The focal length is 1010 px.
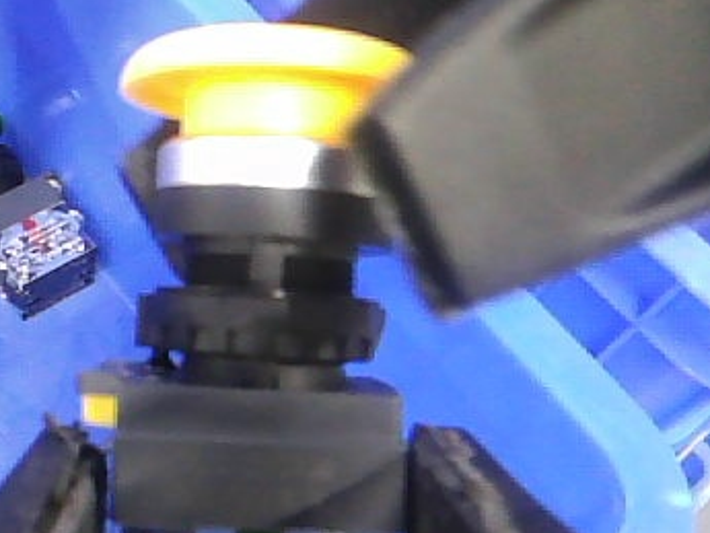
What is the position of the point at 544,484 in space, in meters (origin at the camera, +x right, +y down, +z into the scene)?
(0.046, 0.053, 0.254)

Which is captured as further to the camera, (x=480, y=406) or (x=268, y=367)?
(x=480, y=406)

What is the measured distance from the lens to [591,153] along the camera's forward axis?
9.3 centimetres

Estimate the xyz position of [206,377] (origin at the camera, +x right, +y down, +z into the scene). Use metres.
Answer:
(-0.016, 0.012, 0.108)

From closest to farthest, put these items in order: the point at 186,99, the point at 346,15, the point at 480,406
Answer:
the point at 186,99
the point at 346,15
the point at 480,406

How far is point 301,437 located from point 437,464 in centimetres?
1.4

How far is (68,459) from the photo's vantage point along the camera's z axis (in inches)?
4.11

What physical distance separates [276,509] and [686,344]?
0.21 meters

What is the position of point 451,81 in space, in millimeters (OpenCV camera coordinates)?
(8, -16, 89)

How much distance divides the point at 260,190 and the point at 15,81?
0.30 m

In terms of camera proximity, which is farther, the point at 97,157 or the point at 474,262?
the point at 97,157

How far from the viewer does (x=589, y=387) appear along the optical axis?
0.24 metres

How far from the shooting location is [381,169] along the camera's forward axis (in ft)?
0.30

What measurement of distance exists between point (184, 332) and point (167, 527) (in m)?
0.02

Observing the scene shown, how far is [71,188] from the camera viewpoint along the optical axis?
382mm

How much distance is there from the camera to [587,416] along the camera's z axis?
0.23 m

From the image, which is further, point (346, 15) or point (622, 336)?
point (622, 336)

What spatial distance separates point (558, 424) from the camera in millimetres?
240

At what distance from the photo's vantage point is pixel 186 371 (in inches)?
4.25

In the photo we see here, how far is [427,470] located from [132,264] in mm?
285

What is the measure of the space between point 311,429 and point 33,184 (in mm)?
299

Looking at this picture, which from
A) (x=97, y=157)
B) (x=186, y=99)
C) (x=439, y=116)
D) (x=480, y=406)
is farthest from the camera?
(x=97, y=157)

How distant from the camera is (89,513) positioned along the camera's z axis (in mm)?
103
